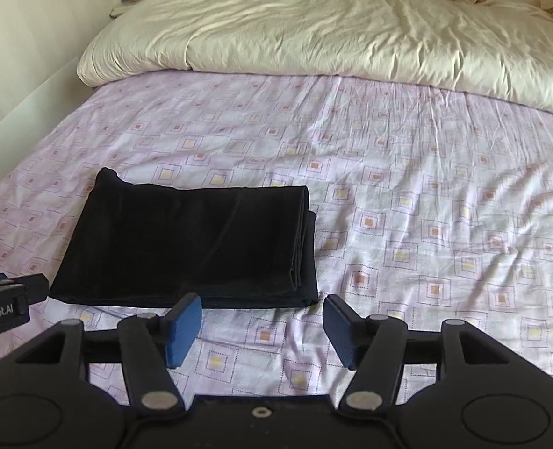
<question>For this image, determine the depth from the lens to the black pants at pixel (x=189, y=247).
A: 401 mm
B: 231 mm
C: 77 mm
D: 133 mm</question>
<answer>A: 401 mm</answer>
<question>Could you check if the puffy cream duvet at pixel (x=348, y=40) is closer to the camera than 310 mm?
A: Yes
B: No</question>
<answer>B: No</answer>
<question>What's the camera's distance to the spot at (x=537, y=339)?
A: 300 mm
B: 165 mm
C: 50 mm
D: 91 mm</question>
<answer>A: 300 mm</answer>
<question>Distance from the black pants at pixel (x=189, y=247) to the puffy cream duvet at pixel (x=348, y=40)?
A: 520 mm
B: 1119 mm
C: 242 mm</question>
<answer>A: 520 mm</answer>
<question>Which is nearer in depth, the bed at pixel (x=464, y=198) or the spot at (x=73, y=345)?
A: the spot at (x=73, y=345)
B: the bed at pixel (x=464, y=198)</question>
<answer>A: the spot at (x=73, y=345)</answer>
